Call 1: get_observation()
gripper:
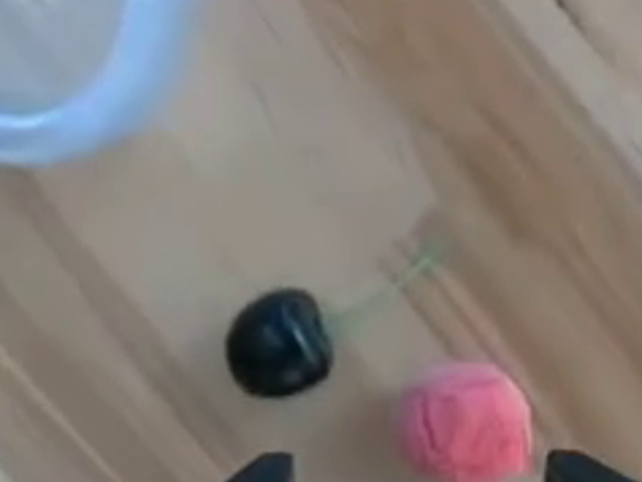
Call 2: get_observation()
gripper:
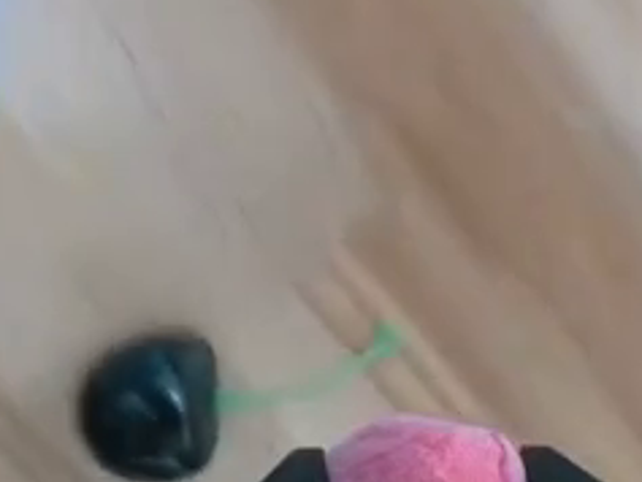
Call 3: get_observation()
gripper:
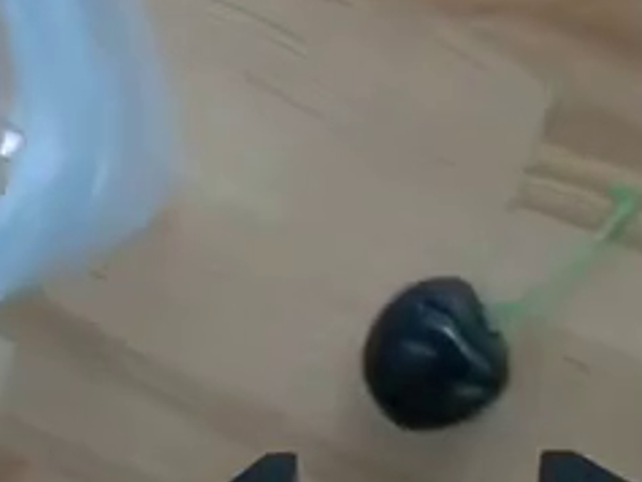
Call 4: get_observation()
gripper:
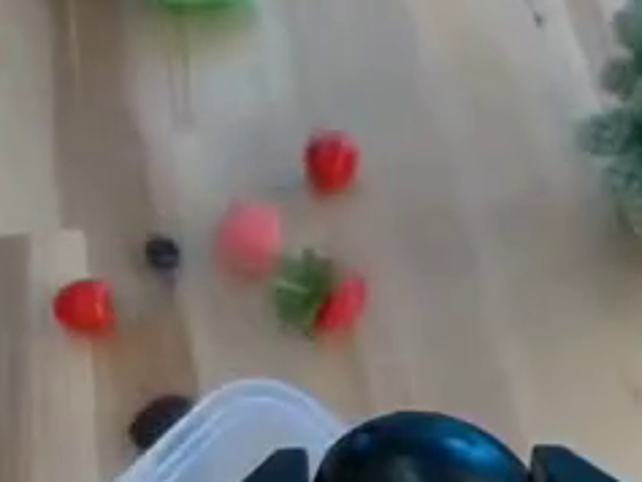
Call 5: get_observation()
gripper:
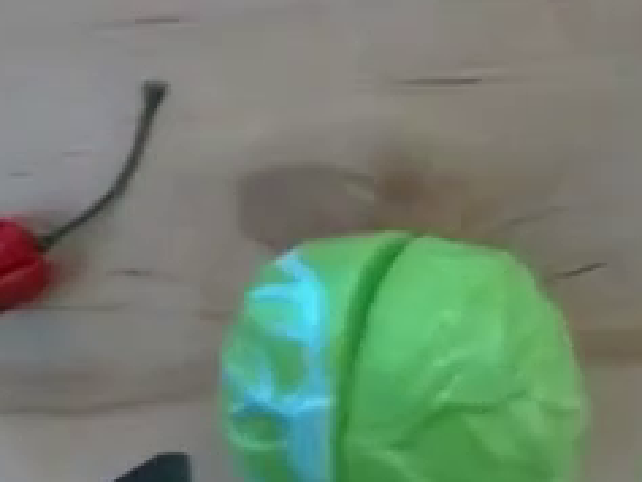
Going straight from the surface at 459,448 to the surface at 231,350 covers 3.6 centimeters.
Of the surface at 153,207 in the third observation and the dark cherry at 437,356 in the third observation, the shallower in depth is the dark cherry at 437,356 in the third observation.
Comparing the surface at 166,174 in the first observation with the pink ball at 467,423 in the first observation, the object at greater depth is the surface at 166,174 in the first observation.
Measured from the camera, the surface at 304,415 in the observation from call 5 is 11.3 centimeters away.
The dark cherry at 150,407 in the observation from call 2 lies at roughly 14.6 centimeters from the camera.
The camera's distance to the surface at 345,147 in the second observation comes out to 15.3 centimeters.
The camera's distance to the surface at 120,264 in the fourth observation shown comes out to 40.7 centimeters.
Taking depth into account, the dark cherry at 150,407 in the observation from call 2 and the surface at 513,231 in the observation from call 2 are 6.9 centimeters apart.
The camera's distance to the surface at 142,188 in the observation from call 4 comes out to 43.0 centimeters.
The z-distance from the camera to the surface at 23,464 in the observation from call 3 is 18.6 centimeters.
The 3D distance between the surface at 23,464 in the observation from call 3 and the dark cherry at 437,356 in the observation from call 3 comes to 9.8 centimeters.
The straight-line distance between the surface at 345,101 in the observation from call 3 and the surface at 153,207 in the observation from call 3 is 4.4 centimeters.
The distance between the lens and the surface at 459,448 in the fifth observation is 10.9 centimeters.
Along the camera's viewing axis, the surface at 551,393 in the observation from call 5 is 11.4 centimeters out.
